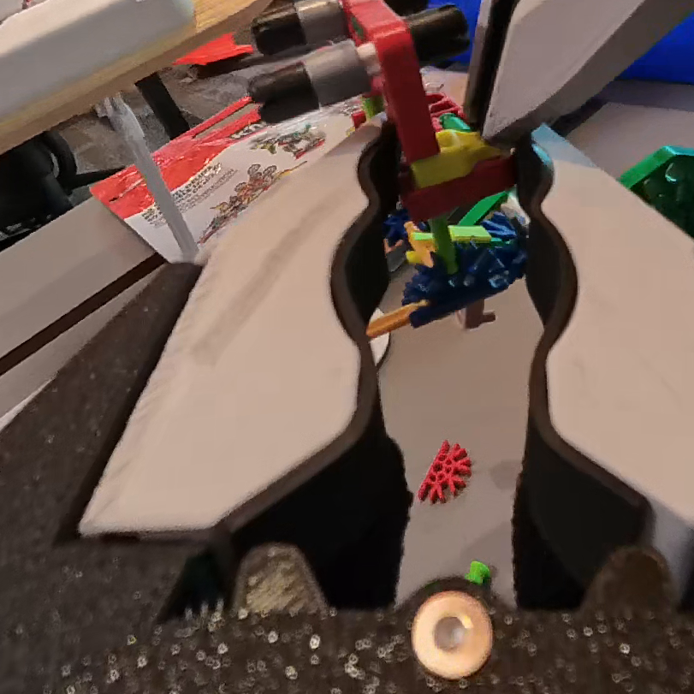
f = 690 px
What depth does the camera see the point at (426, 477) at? Roughly 261 millimeters
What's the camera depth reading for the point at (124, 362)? Roughly 86 millimeters
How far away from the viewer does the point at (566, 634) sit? Roughly 55 millimeters
